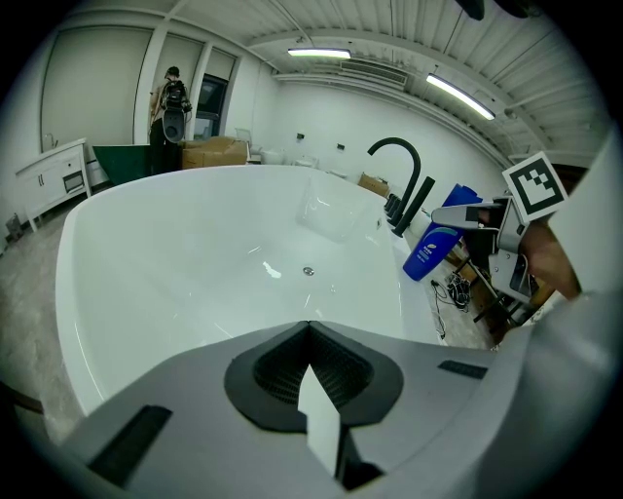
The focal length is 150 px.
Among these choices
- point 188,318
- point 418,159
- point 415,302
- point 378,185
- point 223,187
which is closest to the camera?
point 415,302

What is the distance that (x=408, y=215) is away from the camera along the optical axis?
36.1 centimetres

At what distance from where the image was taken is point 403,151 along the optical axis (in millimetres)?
2474

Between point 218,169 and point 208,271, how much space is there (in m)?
0.419

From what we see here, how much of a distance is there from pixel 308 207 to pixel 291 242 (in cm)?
38.9

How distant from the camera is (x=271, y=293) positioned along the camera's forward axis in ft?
2.133

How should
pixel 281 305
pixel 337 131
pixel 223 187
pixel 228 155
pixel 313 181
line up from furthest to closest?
1. pixel 337 131
2. pixel 228 155
3. pixel 313 181
4. pixel 281 305
5. pixel 223 187

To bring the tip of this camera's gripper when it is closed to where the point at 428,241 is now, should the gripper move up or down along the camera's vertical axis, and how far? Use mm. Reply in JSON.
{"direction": "up", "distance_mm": 72}

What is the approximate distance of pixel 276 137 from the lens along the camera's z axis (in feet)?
11.326

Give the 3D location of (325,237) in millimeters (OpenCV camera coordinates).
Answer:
(160, -123, 1191)

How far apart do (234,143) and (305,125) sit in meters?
2.425

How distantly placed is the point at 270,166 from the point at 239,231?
0.409 meters

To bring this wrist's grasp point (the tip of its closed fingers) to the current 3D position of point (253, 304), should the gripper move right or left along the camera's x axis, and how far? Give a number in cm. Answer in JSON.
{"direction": "left", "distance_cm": 22.9}

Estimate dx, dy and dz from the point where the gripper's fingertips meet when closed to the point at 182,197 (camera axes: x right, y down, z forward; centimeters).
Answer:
(-40.6, -23.1, 26.5)

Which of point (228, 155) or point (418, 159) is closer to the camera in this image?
point (418, 159)

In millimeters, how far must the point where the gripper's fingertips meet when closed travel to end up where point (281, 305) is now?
553

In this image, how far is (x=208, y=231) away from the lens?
52.1 centimetres

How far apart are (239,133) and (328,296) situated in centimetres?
368.9

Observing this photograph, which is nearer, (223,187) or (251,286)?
(223,187)

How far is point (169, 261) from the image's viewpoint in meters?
0.393

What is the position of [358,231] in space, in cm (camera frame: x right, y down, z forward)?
(40.3, -16.0, 108.1)

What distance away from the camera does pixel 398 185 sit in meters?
2.844

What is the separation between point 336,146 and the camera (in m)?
3.025

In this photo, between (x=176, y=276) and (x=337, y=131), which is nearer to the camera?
(x=176, y=276)

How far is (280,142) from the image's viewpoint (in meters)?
3.477

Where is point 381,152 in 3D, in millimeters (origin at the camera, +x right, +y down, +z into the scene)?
(1671, -2224, 2691)

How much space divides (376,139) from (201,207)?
371.3 centimetres
